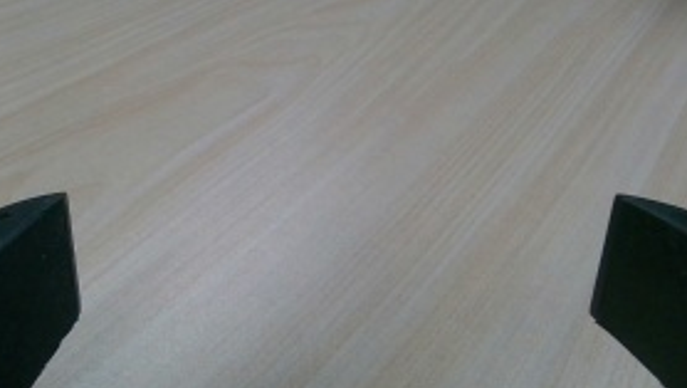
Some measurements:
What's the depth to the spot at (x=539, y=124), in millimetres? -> 205 mm from the camera.
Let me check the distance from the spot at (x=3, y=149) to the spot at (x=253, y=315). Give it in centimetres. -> They're about 10.6 cm apart.
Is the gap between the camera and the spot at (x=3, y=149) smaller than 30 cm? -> yes
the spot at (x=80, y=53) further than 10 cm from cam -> yes
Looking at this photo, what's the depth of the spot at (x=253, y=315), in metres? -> 0.137 m from the camera.
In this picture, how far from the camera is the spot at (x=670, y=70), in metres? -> It's roughly 0.240 m from the lens.
